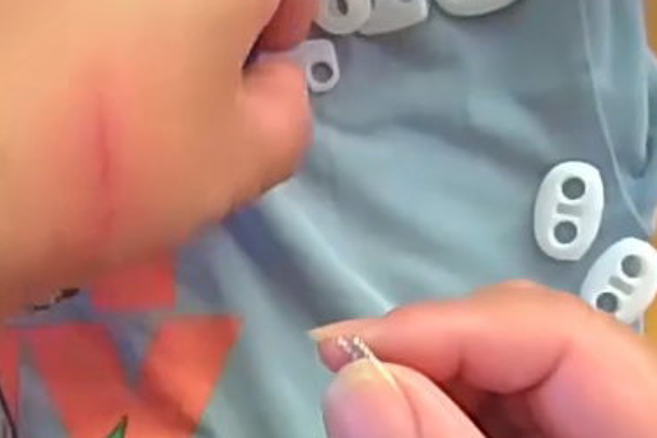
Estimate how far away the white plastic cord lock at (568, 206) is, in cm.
24.3
